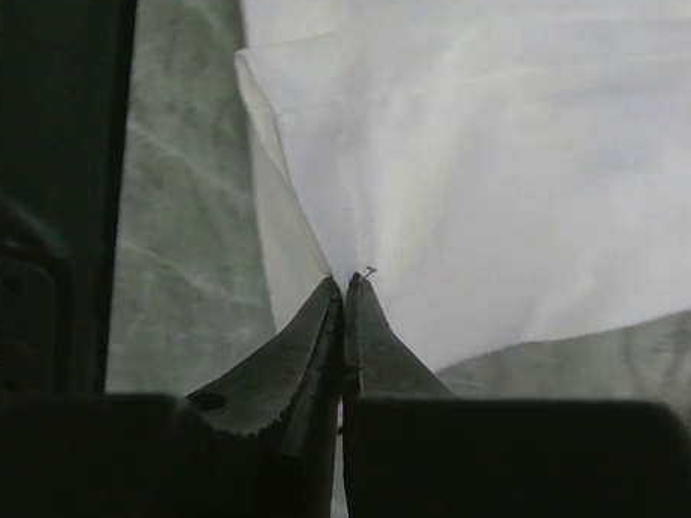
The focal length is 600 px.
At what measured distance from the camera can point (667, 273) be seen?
7.52 inches

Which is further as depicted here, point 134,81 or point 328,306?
point 134,81

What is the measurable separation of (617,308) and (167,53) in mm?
168

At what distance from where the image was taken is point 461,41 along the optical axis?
173 millimetres

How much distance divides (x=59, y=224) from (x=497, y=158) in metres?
0.15

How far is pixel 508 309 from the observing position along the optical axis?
0.20 meters

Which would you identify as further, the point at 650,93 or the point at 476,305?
the point at 476,305

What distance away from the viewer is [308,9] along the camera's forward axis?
0.576 ft

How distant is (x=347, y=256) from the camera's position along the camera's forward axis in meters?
0.19

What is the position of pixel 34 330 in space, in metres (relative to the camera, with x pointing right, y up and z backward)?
(-0.113, -0.026, -0.221)

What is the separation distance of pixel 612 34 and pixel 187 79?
0.13m

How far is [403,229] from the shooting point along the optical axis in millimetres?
189

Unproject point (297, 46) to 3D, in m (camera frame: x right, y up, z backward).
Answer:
(-0.015, 0.065, -0.178)

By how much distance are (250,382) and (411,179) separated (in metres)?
0.11

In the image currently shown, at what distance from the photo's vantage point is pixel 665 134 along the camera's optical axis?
0.18 metres

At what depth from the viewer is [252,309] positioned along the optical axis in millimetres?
215

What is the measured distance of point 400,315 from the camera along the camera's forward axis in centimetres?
20.0

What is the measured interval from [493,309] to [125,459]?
6.98 inches

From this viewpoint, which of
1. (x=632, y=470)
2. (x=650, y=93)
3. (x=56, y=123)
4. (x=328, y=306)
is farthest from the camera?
(x=56, y=123)

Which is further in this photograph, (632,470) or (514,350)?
(514,350)

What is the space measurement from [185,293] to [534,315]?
121 millimetres

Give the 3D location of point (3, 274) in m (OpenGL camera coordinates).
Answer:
(-0.121, -0.005, -0.214)

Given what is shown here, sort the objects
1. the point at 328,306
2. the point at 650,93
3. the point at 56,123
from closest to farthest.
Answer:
the point at 328,306 → the point at 650,93 → the point at 56,123
